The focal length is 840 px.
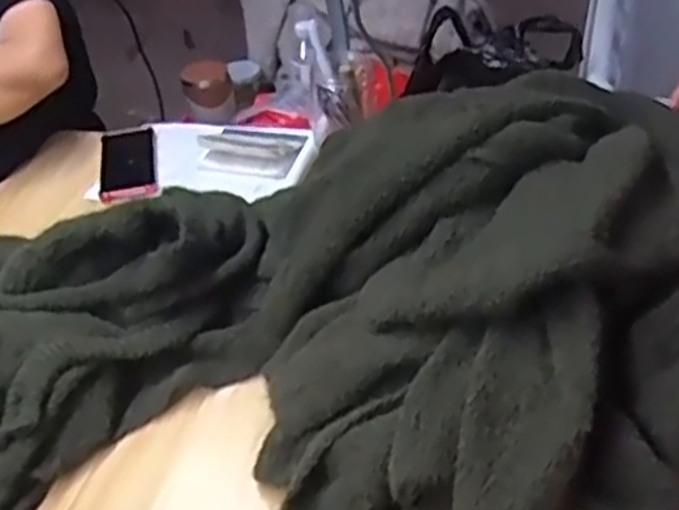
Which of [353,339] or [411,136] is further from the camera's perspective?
[411,136]

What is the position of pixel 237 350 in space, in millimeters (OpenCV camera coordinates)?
(-104, 97, 862)

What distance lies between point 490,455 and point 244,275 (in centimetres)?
39.0

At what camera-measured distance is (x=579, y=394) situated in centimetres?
60.5

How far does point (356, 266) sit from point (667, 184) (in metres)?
0.284

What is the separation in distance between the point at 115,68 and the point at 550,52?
1.790 meters

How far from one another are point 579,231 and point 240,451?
38.0 cm

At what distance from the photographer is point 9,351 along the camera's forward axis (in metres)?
0.786

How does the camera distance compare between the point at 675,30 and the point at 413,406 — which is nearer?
the point at 413,406

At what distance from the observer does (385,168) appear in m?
0.758

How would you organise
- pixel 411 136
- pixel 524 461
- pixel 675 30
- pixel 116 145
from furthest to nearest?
1. pixel 675 30
2. pixel 116 145
3. pixel 411 136
4. pixel 524 461

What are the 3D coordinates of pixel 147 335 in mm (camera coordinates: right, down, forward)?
(-190, 80, 839)

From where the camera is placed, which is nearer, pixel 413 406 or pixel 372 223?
pixel 413 406

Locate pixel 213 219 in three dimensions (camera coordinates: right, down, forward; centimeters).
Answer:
(-13.4, -3.7, 90.0)

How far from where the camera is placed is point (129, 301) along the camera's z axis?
2.750ft

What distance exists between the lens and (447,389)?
63.8 centimetres

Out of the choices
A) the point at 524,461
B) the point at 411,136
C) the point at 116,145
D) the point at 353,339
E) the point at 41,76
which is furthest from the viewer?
the point at 116,145

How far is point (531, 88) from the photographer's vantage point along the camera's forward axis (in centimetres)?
80.6

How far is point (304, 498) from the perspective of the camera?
683 mm

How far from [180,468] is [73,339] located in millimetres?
159

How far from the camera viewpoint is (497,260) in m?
0.636

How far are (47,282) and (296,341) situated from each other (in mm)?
263

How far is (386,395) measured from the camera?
672mm
